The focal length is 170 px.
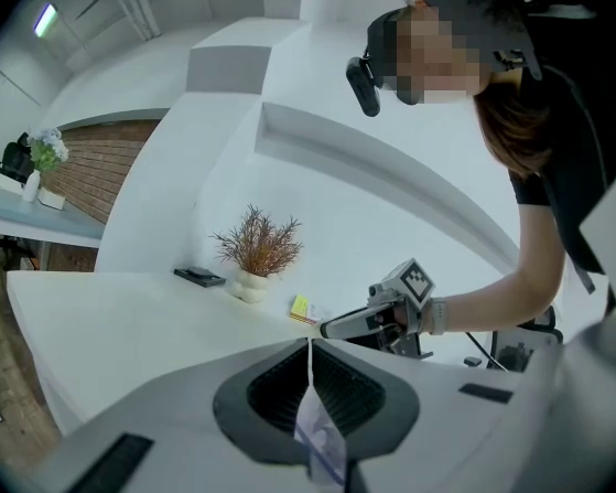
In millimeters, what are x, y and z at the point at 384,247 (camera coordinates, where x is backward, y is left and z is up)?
(-697, -335, -3)

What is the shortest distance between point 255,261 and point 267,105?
64.5cm

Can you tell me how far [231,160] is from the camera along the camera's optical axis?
0.55m

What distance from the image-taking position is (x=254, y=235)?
0.43 m

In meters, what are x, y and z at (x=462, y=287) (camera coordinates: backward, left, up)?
(-0.719, -0.868, -0.219)

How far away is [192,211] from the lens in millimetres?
444

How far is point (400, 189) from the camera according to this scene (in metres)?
0.74

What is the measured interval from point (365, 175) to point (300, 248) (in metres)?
0.45

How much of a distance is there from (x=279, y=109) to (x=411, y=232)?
80.0 cm

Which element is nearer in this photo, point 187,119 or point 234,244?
point 234,244

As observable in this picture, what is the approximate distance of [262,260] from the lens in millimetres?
440

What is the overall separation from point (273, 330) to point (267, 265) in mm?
185

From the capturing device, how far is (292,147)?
711mm

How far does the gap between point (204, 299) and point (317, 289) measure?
16.80 inches

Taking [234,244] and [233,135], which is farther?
[233,135]

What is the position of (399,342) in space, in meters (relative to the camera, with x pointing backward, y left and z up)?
(-0.211, -0.139, -0.145)

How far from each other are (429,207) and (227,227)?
968 mm

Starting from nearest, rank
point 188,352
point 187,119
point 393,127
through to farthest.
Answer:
point 188,352 → point 187,119 → point 393,127

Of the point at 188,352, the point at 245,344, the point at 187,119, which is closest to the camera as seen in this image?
the point at 188,352

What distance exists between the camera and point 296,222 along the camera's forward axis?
0.68m

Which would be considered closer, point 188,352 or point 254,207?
point 188,352

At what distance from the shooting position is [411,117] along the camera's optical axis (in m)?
0.62

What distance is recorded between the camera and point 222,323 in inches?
10.23
